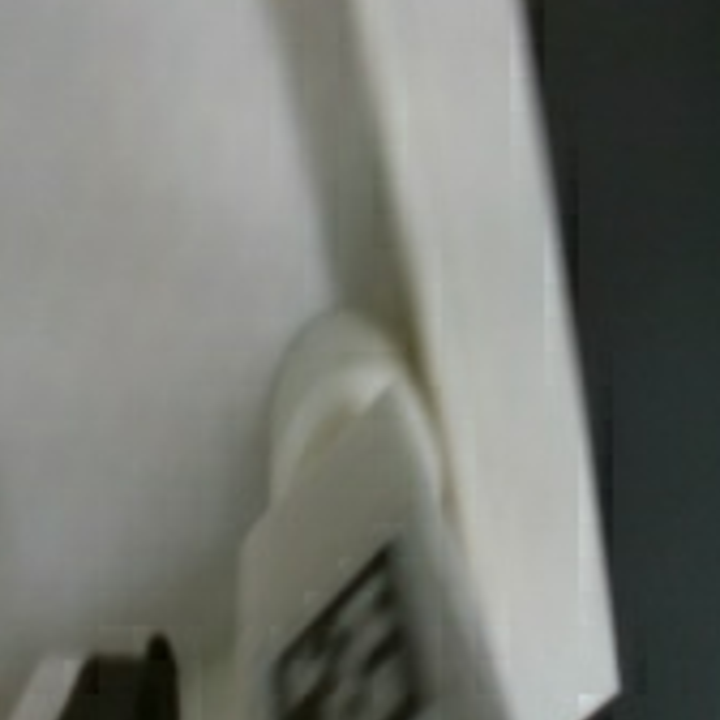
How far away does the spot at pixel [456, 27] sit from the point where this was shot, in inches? 4.6 inches
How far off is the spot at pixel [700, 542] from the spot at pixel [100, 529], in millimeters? 148 millimeters
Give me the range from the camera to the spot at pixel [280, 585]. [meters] 0.106 meters
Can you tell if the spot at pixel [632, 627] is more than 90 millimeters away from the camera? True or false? true
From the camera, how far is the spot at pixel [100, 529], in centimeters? 14.7 centimeters
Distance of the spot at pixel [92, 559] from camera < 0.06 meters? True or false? false
